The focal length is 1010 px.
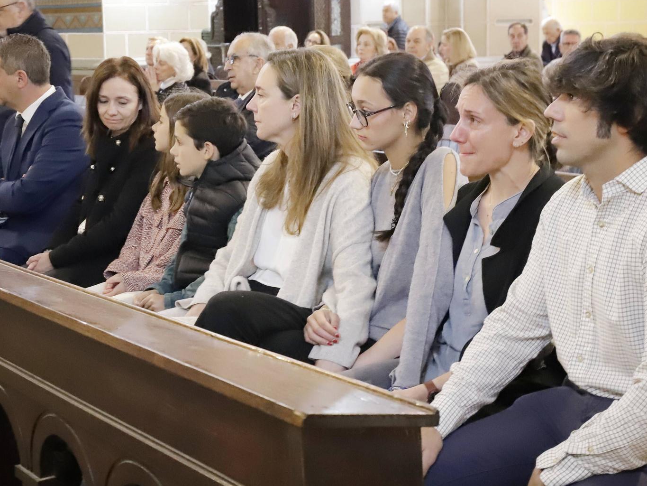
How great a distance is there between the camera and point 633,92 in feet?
5.85

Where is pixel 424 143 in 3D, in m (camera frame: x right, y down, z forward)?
(0.26, -0.26, 2.61)

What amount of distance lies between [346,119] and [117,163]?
4.00 feet

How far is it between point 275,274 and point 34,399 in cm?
107

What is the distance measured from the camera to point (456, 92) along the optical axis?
459 cm

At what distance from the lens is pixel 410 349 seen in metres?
2.27

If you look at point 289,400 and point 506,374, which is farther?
point 506,374

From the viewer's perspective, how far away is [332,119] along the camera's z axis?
2.84 m

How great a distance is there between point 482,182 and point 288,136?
77cm

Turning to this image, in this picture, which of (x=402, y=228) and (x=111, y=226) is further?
(x=111, y=226)

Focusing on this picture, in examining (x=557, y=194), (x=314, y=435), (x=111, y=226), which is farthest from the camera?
(x=111, y=226)

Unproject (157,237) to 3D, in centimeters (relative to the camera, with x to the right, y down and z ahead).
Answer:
(-59, -2, 359)

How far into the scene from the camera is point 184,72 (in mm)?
5734

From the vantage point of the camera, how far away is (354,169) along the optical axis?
278 cm

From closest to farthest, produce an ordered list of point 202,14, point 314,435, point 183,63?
point 314,435 → point 183,63 → point 202,14

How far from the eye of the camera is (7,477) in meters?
2.34

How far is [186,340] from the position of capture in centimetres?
161

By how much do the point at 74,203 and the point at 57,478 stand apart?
1.86m

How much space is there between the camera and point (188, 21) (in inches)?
461

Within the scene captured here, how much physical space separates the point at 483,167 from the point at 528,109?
0.16m

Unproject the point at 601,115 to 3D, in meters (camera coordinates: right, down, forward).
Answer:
(0.50, -0.23, 1.80)

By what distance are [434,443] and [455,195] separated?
761mm

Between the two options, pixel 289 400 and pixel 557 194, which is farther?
pixel 557 194
